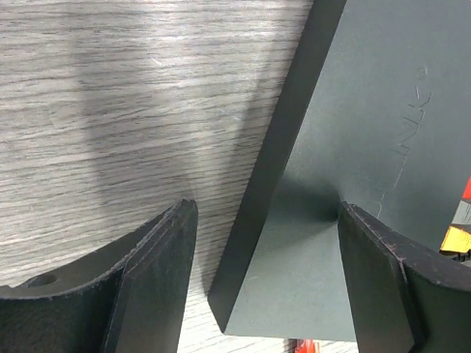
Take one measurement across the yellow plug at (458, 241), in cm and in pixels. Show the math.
Physical size ≈ 1.2 cm
Endpoints: (454, 252), (463, 230)
Apparent size = √((463 - 454)² + (252 - 230)²) = 24 px
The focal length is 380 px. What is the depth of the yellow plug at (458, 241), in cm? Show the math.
Distance from the camera = focal length × physical size / apparent size = 380 × 1.2 / 24 = 19.0 cm
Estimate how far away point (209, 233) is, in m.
0.159
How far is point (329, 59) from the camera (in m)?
0.133
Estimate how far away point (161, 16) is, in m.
0.131
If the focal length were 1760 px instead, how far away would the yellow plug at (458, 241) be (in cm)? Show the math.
Distance from the camera = focal length × physical size / apparent size = 1760 × 1.2 / 24 = 88.0 cm
